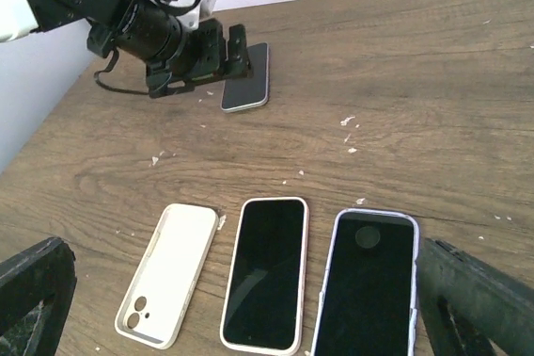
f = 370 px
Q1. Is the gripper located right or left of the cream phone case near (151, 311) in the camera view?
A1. Right.

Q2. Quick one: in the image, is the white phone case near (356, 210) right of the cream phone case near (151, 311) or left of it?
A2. Right.

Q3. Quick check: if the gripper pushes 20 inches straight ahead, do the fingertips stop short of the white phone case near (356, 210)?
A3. No.

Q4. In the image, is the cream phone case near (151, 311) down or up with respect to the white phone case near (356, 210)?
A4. Down.

